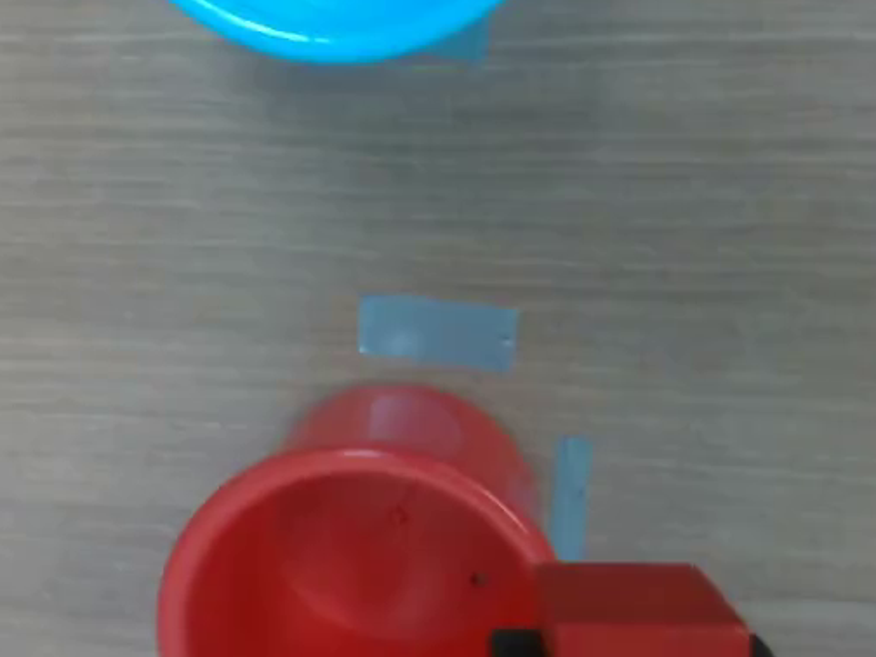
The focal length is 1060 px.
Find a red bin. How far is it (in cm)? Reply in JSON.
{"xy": [339, 584], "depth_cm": 31.1}
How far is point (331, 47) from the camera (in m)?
0.204
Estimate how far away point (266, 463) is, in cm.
23.2
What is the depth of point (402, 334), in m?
0.296
